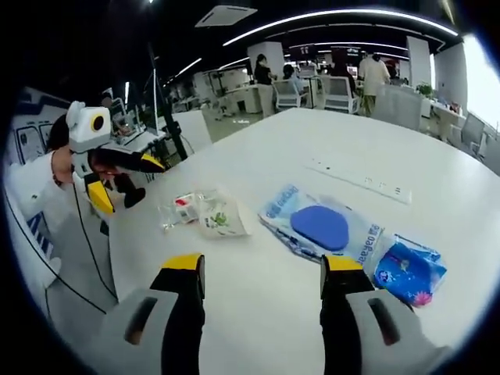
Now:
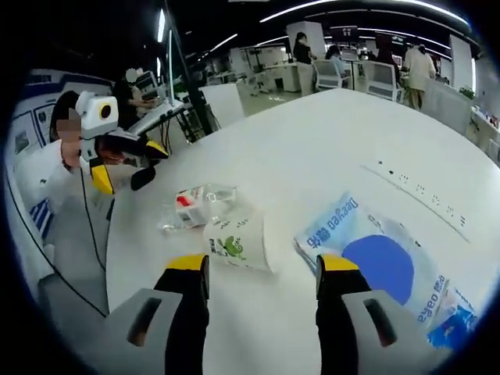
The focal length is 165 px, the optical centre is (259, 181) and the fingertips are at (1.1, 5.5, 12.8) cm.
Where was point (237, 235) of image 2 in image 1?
[222, 211]
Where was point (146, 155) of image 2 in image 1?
[141, 169]
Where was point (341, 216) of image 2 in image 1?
[287, 197]
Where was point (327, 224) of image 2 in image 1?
[278, 203]
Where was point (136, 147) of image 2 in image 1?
[130, 161]
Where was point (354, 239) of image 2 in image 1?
[297, 210]
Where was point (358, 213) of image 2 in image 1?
[299, 194]
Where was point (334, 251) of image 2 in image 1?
[285, 218]
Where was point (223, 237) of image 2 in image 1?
[213, 215]
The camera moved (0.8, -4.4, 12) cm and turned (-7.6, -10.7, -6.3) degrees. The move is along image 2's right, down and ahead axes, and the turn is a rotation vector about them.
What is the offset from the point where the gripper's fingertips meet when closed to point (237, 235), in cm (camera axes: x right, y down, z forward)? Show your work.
Same point in image 1: (222, 211)
Lens distortion: small
Without the rotation = (222, 211) rotated by (7.6, 10.7, 6.3) degrees = (252, 186)
Parallax in y = 186 - 235 = -49 px
Pixels from centre = 186 - 181 = 5 px
Depth = (focal length · move down - pixels from centre · move ahead) / parallax = (165 · (-4.4) - 5 · 12) / (-49) = (-726 - 60) / (-49) = -786 / (-49) = 16.0 cm
Right of the camera ≈ -2.3 cm
Down from the camera ≈ 5.4 cm
Offset = (right, down, depth) - fingertips = (-2.3, 5.4, 16.0) - (1.1, 5.5, 12.8) = (-3.4, -0.1, 3.2) cm
If I closed now, would that point be between the fingertips? no
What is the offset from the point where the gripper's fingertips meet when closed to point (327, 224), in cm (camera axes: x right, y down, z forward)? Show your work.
Same point in image 1: (278, 203)
Lens distortion: too large to triangulate
Depth ≈ 18.1 cm
Right of the camera ≈ 8.2 cm
Down from the camera ≈ 5.2 cm
Offset = (right, down, depth) - fingertips = (8.2, 5.2, 18.1) - (1.1, 5.5, 12.8) = (7.1, -0.3, 5.3) cm
If I closed now, would that point be between the fingertips? no
